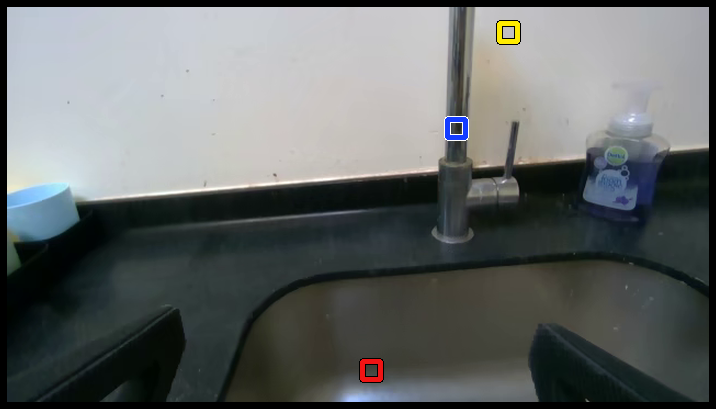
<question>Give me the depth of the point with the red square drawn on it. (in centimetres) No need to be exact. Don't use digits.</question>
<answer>Forty-two centimetres.</answer>
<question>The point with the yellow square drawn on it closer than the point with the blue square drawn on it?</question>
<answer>No.</answer>
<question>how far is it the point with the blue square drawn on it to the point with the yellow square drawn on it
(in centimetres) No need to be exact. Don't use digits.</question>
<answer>Seventeen centimetres.</answer>
